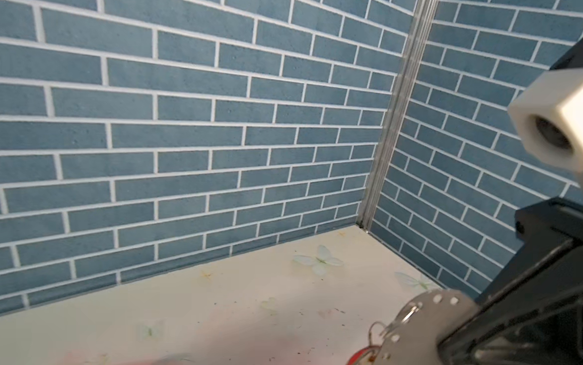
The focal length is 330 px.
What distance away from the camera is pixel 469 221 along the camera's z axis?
735mm

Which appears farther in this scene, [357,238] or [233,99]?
[357,238]

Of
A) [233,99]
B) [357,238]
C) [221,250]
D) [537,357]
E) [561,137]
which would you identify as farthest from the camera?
[357,238]

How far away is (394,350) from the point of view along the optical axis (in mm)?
154

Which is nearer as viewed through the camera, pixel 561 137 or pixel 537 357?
pixel 561 137

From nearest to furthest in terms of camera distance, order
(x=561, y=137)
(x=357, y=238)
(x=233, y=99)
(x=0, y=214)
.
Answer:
1. (x=561, y=137)
2. (x=0, y=214)
3. (x=233, y=99)
4. (x=357, y=238)

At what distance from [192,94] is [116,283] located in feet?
1.098

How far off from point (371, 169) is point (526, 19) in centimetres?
44.9

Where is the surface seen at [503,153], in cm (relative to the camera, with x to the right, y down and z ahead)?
(44.5, -5.3, 67.0)

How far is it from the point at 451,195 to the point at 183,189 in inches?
23.35

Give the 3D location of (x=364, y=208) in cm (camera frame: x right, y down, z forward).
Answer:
(21.7, 7.6, 96.0)

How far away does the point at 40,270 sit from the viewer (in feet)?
1.723

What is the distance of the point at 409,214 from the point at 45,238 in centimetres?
75.7

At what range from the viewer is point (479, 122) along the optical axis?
0.707 m

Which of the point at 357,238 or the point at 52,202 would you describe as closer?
the point at 52,202

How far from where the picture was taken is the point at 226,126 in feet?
2.024

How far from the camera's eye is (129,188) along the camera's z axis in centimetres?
55.8

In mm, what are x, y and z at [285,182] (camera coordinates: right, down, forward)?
(-10, 6, 753)

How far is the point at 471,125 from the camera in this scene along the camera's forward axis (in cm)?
72.2

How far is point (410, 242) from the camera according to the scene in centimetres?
86.7

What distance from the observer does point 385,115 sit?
868 millimetres

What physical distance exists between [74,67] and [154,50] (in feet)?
0.325

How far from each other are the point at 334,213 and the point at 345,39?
404mm
